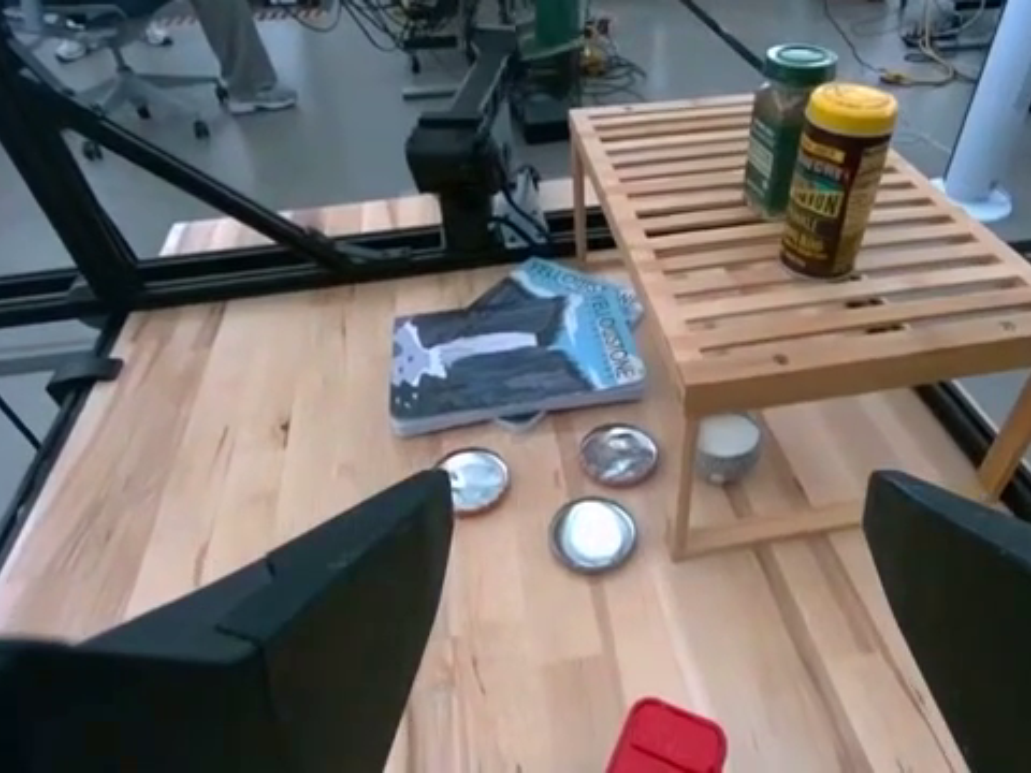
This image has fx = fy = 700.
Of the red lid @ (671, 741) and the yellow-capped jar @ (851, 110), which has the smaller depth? The red lid
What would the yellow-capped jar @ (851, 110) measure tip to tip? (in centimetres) 11.1 cm
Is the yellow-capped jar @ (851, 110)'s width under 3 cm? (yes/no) No
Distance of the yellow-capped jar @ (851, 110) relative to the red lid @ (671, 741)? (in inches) 13.1 in
